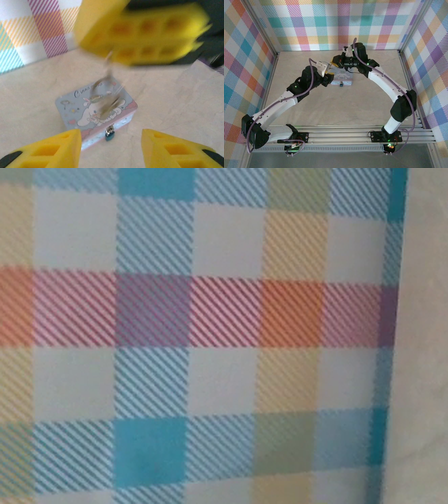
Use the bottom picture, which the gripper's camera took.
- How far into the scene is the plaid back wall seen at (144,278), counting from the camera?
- It's about 64.4cm away.
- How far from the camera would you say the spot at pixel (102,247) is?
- Maybe 62.9cm.
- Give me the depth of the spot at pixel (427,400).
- Around 58.3cm.
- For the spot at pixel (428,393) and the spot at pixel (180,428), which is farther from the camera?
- Probably the spot at pixel (180,428).
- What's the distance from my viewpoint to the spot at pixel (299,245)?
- 68.0cm or so.
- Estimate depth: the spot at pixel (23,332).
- It's roughly 62.4cm from the lens.
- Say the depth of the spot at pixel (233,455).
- Around 69.8cm.
